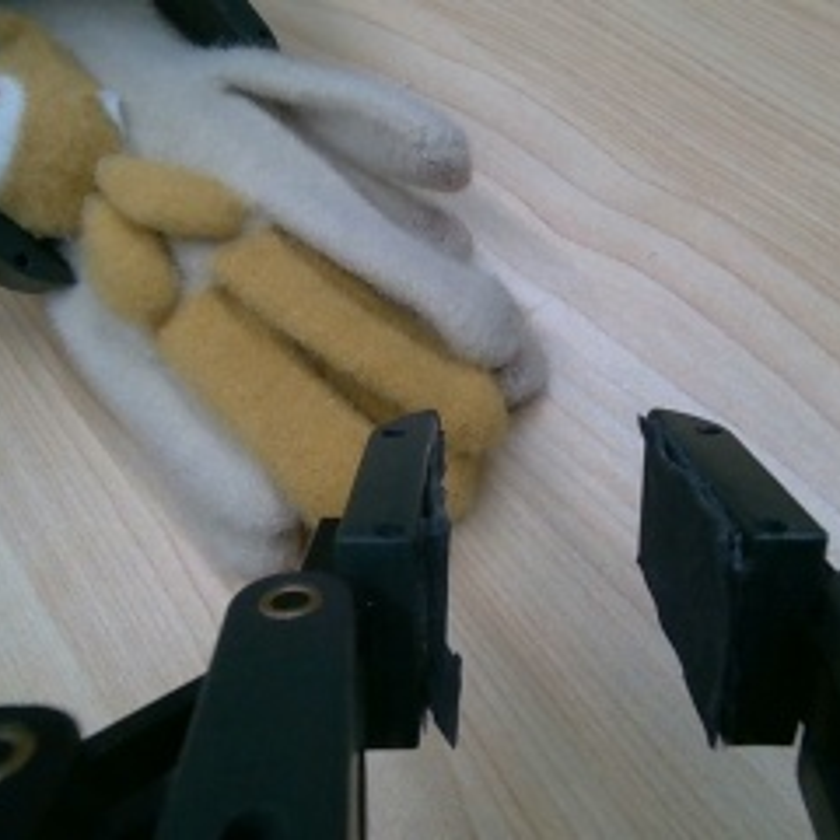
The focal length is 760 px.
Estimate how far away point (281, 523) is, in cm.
15.3
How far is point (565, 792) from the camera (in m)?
0.136
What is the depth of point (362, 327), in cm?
15.2
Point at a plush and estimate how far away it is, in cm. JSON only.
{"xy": [281, 313], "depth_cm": 15.2}
